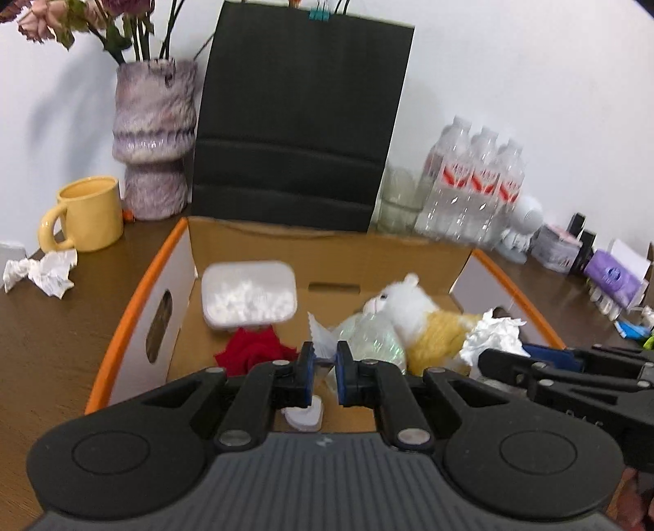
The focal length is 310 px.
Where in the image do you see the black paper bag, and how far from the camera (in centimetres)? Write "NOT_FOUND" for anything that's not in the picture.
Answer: 299,123, 35.8 cm
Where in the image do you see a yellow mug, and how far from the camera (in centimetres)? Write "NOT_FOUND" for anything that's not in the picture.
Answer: 88,215, 29.3 cm
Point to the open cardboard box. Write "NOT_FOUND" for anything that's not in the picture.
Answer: 327,245
